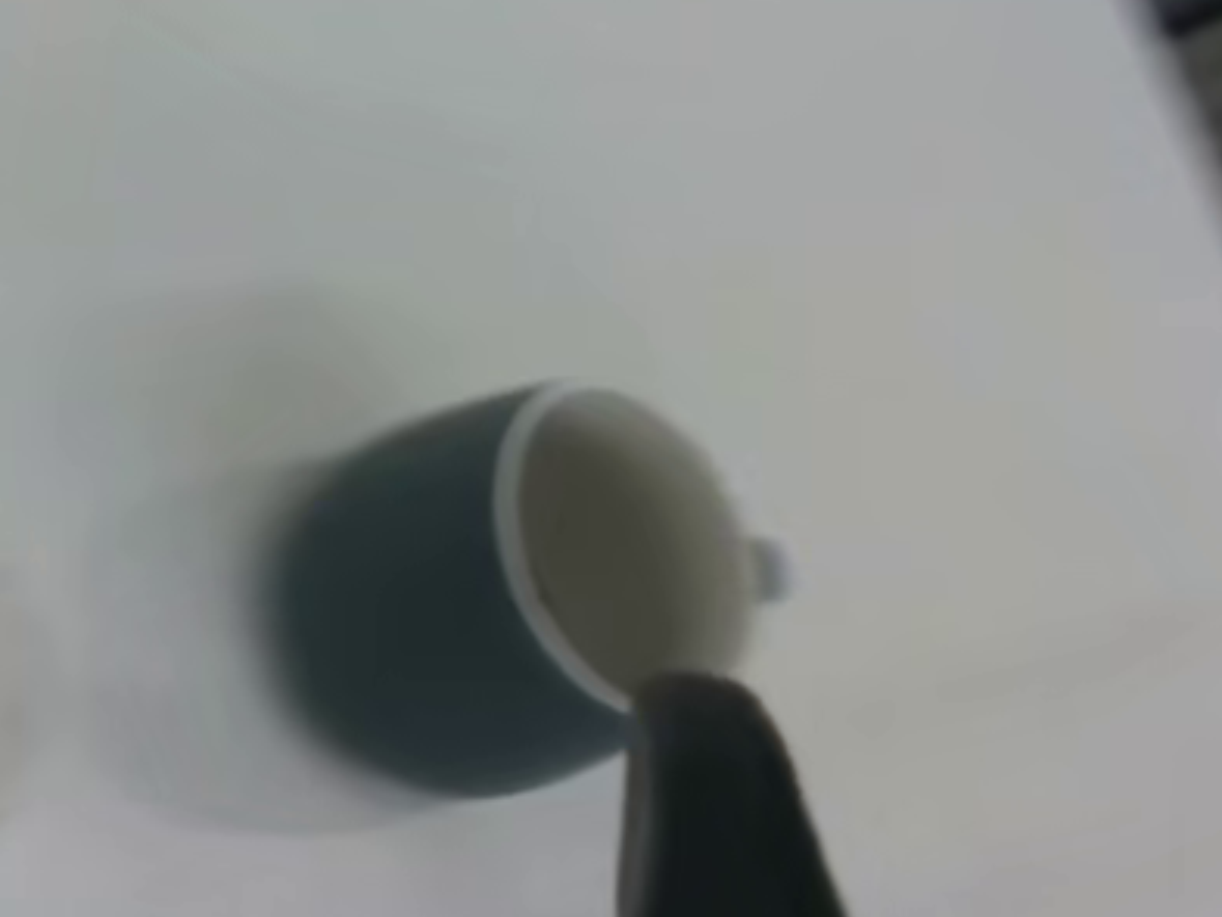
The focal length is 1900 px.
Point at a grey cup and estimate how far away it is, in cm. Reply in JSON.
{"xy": [458, 598], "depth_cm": 40.8}
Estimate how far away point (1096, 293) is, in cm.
76.3
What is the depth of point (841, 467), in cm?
62.7
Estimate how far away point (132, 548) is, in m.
0.461
